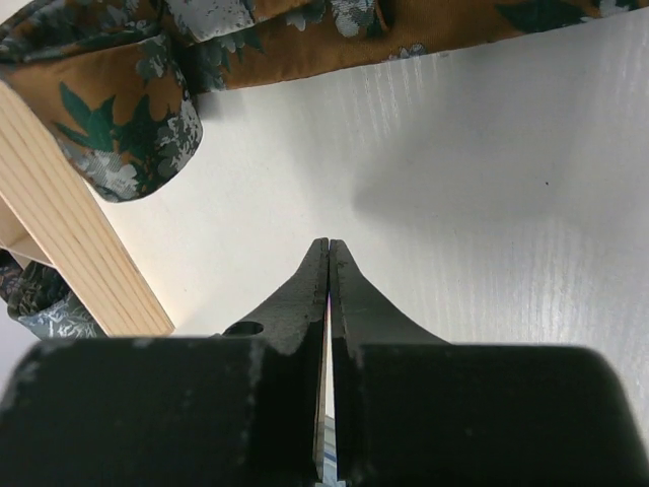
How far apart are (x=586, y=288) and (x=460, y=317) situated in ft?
0.154

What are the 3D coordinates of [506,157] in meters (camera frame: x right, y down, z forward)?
(0.056, -0.026, 0.123)

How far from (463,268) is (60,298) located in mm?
360

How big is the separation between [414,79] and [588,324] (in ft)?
0.330

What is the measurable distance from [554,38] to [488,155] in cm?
3.5

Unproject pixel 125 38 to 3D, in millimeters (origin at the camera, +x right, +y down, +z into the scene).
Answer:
(-63, -64, 126)

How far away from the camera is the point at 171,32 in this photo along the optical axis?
0.472ft

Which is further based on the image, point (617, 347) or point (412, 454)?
point (617, 347)

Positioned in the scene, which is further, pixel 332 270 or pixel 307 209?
pixel 307 209

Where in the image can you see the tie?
(304, 41)

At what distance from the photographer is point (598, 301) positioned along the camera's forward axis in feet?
0.422

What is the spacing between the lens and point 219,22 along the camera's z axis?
0.131 metres

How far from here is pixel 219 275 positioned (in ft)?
0.795

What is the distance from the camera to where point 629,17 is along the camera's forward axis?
9.3cm

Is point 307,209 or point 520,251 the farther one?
point 307,209

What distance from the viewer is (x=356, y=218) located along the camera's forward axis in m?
0.165

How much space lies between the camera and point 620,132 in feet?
0.343

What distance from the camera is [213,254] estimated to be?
0.235 meters
